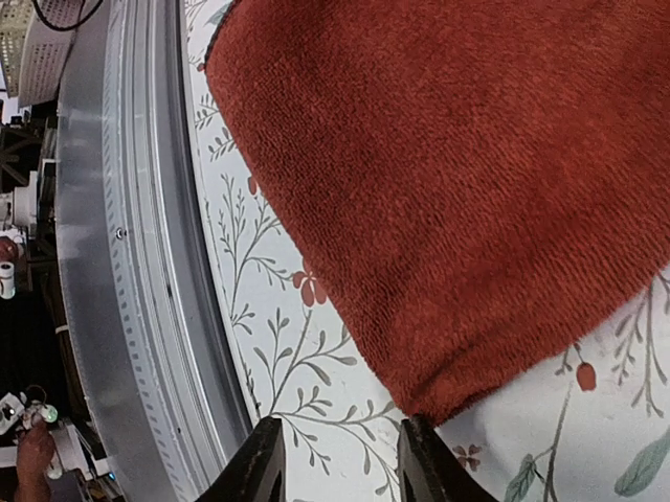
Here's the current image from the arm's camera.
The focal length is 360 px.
Distance from camera to the surface at (281,401): does it exceed 6cm? Write 1 for yes and 0 for no. -> 1
Depth of the surface at (478,454) from the viewer? I need it in cm. -> 9.0
Is the surface at (526,75) or the surface at (437,284) the nearer one? -> surface at (526,75)
does the surface at (206,163) sit closer to the lens than the surface at (442,311) does
Write 1 for yes and 0 for no. -> 0
How far is the surface at (446,264) from where the picture was taken? I need it in cm. -> 8.5
The surface at (526,75) from the surface at (446,264), distance? I need it in cm. -> 5.0
